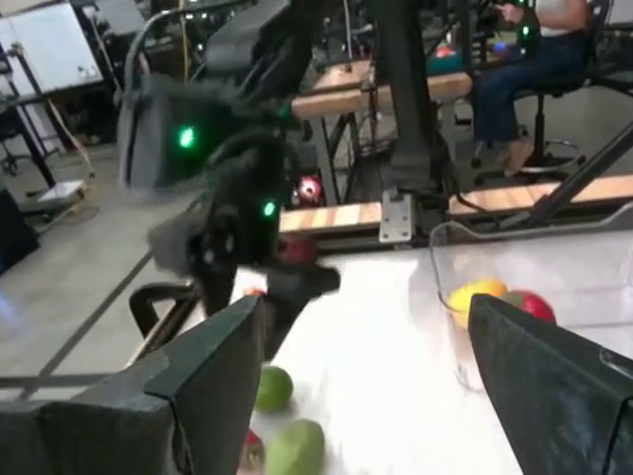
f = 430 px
The depth of point [33, 346] is eighty-six inches.
Point [603, 160] and point [361, 181] are eighty-five inches apart.
The distance between the lens and point [189, 260] is thirteen inches.
Between point [603, 160] and point [363, 434], the one that lies farther from the camera is point [603, 160].
